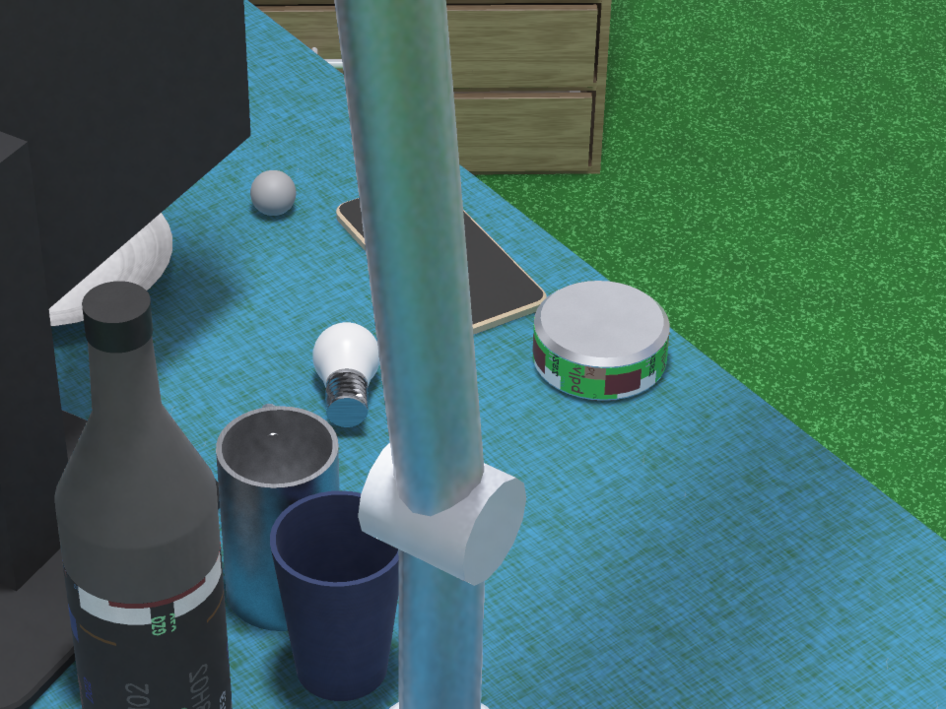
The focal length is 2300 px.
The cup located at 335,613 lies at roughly one hundred eighteen centimetres from the camera.
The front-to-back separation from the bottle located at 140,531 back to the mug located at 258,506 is sixteen centimetres.
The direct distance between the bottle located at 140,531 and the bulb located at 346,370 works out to thirty-six centimetres.
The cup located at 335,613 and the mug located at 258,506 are eight centimetres apart.
